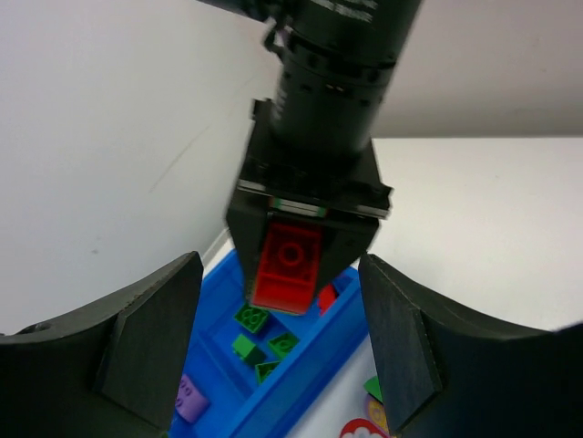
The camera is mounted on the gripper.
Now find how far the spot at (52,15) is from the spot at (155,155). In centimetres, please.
23.8 cm

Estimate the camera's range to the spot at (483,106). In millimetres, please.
563 mm

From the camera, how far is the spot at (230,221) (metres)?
0.192 m

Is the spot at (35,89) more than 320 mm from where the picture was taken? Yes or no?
Yes

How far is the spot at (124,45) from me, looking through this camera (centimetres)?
56.8 cm

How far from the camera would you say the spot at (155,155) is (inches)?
24.9 in

